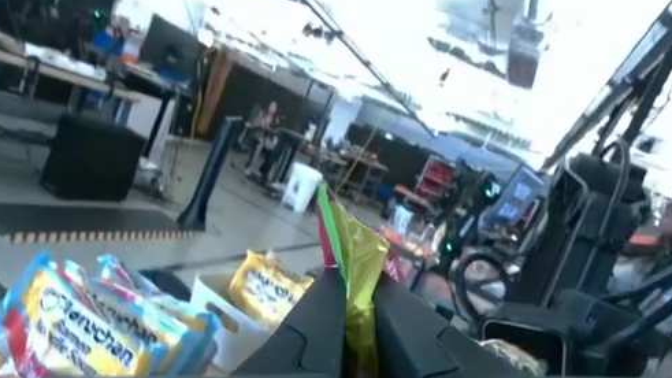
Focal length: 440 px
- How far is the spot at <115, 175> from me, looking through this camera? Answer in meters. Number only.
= 3.351
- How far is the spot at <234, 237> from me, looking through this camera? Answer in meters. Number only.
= 3.893
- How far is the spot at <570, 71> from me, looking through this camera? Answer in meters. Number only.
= 4.428
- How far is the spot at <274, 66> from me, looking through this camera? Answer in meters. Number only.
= 5.225
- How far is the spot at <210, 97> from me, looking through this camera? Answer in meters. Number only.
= 5.259
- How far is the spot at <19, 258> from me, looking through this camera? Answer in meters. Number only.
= 2.131
